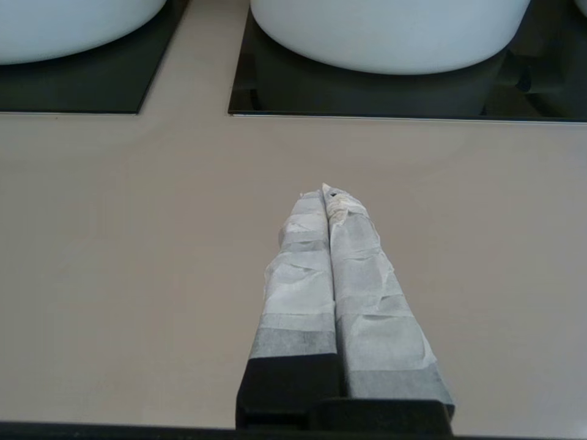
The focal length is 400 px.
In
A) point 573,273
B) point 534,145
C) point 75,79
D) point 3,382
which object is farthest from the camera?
point 75,79

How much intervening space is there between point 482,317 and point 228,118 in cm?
25.6

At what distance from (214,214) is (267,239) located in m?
0.045

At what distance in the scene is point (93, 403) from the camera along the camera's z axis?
0.670 ft

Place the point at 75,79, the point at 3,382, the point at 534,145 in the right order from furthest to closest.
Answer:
the point at 75,79, the point at 534,145, the point at 3,382

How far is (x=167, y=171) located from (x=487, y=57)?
339 mm

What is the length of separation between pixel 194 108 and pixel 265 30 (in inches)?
5.05

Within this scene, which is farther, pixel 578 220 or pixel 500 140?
pixel 500 140

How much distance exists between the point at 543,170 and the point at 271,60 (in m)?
0.273

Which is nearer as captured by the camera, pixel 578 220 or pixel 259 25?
pixel 578 220

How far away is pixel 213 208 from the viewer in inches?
11.32

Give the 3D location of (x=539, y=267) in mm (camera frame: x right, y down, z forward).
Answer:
(162, 32, 256)

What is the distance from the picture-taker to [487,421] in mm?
199

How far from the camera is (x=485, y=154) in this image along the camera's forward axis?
1.060ft

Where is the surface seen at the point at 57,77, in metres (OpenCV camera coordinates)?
(-0.236, -0.142, 0.389)

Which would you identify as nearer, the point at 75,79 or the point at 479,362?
the point at 479,362

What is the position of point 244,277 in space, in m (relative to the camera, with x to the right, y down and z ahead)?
(-0.031, 0.037, 0.252)

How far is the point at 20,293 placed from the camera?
24.4cm

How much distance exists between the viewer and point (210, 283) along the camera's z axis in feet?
0.817

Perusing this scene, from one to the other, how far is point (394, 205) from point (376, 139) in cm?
7.2

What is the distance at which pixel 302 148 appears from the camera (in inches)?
12.87

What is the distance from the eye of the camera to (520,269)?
0.836ft

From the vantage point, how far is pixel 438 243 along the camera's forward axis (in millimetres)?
268
